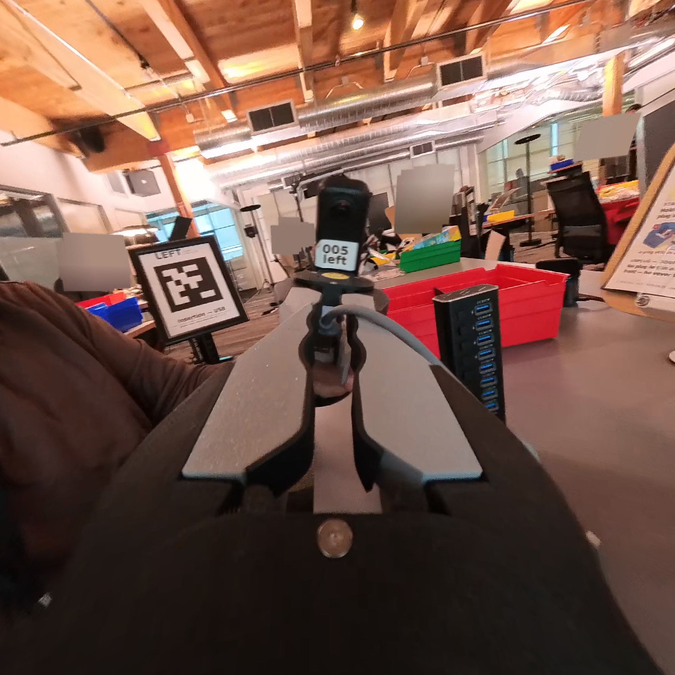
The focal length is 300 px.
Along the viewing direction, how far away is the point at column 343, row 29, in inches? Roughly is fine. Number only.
144
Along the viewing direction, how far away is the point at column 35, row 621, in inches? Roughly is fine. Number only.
8
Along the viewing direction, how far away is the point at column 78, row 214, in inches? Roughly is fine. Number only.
168
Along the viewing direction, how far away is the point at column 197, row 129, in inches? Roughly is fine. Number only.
172
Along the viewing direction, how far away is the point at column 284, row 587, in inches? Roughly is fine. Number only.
2
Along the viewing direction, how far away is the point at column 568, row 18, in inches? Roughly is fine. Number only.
158
